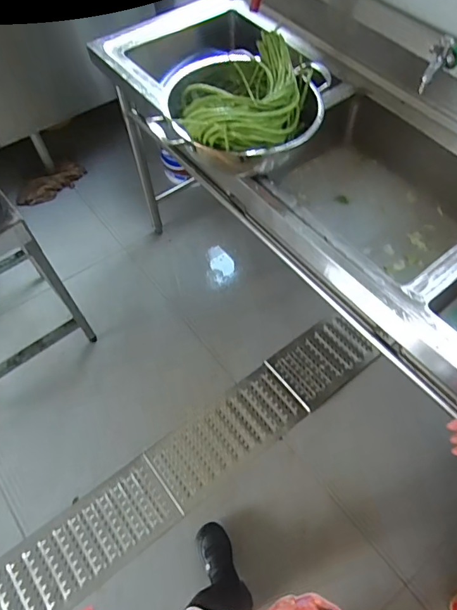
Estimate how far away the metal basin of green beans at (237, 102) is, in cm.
89.0
